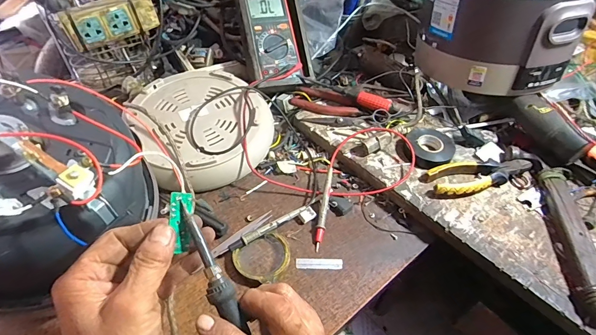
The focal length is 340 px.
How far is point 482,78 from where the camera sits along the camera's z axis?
0.509 m

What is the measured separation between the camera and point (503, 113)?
0.539 meters

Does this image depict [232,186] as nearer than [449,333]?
Yes

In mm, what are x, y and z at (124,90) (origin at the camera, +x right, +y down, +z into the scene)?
(-291, -129, 591)

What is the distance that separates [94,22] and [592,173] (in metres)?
0.773

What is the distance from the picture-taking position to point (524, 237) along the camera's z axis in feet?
1.386

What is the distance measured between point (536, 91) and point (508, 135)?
76mm

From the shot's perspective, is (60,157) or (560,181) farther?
(560,181)

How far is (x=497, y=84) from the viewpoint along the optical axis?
20.02 inches

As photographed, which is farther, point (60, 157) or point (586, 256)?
point (586, 256)

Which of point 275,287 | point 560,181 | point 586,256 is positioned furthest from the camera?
point 560,181

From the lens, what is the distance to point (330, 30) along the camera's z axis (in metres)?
0.665

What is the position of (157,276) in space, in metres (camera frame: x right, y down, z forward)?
(-0.099, 0.077, 0.245)

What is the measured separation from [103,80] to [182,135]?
0.810 ft

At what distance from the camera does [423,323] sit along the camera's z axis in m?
1.112

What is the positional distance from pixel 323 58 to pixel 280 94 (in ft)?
0.485

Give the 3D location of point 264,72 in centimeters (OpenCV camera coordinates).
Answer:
(-5.7, -16.3, 59.9)

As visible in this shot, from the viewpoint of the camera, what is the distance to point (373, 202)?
0.489 m

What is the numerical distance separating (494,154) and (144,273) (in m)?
0.528

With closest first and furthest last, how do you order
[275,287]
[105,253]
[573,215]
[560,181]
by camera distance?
[105,253]
[275,287]
[573,215]
[560,181]

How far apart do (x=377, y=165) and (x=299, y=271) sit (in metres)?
0.194

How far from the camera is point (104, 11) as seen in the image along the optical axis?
0.540 m

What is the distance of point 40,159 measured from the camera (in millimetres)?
264
